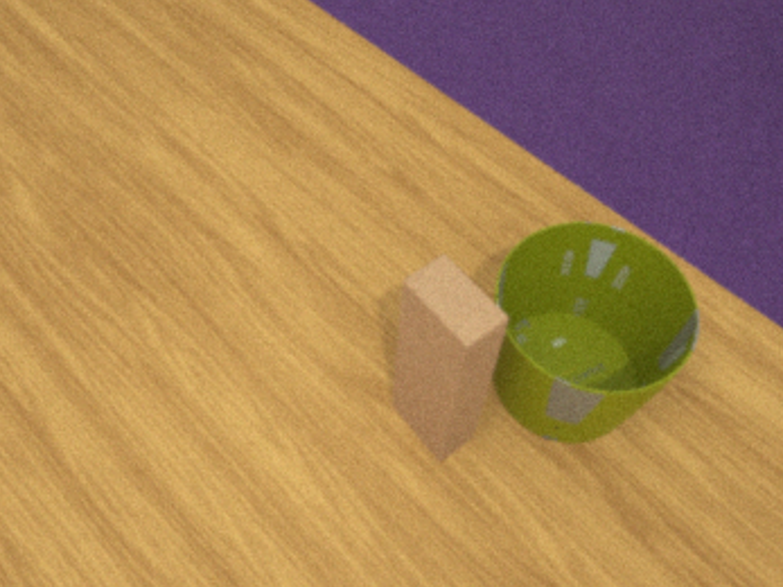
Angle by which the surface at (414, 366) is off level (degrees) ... 90 degrees
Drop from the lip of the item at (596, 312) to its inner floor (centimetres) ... 7.8 cm
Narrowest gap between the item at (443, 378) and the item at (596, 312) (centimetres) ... 1.6 cm
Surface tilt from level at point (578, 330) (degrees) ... 2 degrees
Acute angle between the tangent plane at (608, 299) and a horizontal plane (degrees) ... 82 degrees
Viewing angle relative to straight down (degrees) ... 32 degrees
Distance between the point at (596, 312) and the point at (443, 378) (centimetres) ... 14.9 cm
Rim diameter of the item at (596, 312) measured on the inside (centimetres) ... 9.8 cm
